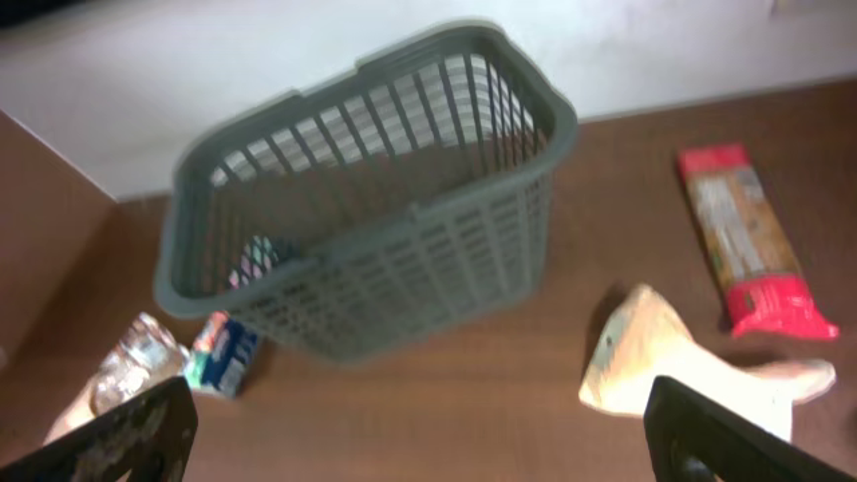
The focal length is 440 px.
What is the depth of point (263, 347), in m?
0.69
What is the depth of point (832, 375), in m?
0.42
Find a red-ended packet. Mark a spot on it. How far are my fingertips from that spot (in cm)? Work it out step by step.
Where the fingertips would meet: at (423, 399), depth ≈ 9.5 cm
Red-ended packet: at (751, 255), depth ≈ 52.0 cm
Forward = object depth − fingertip depth = 52.0 − 9.5 = 42.5 cm
Right of the fingertips ≈ 39.6 cm
Down from the fingertips ≈ -1.6 cm
Distance = √(forward² + right² + down²) = √(42.5² + 39.6² + (-1.6)²) = 58.1 cm
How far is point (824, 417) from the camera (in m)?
0.44
